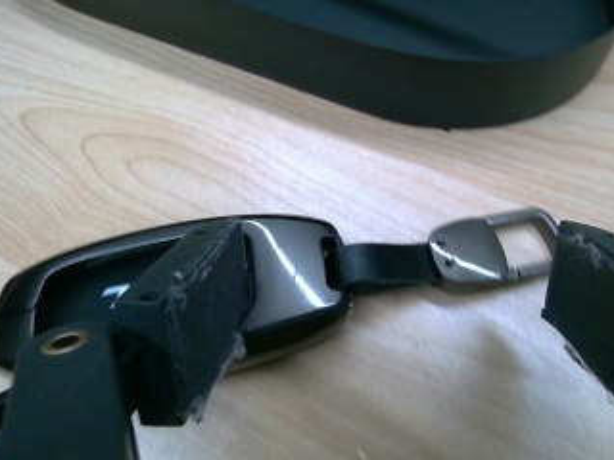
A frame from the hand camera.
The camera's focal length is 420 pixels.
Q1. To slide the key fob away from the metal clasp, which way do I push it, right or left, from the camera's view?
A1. left

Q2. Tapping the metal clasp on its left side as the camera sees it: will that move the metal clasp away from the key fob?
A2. yes

